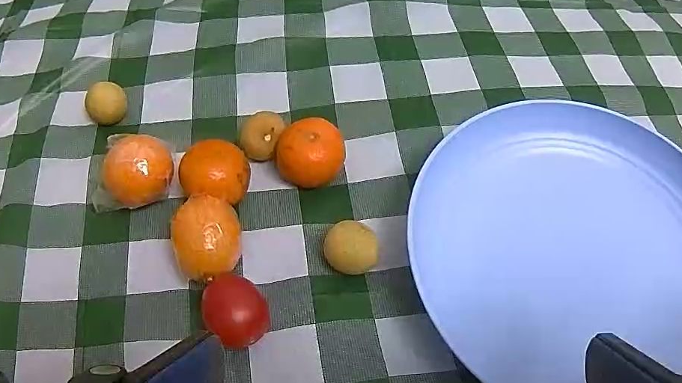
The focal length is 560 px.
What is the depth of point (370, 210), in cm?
29.7
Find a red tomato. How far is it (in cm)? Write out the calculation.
Pixel: (235, 310)
Edge pixels: (207, 284), (261, 337)
Size in pixels = sqrt((261 - 207)^2 + (337 - 284)^2) = 76 px
Actual size ≈ 3.3 cm
Distance from the camera = focal length * actual size / size in pixels = 560 * 3.3 / 76 = 24.3 cm
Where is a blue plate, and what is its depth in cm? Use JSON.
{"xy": [574, 243], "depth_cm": 29.1}
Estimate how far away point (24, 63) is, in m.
0.31
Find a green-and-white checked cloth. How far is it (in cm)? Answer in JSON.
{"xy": [499, 19], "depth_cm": 40.0}
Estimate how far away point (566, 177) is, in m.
0.32
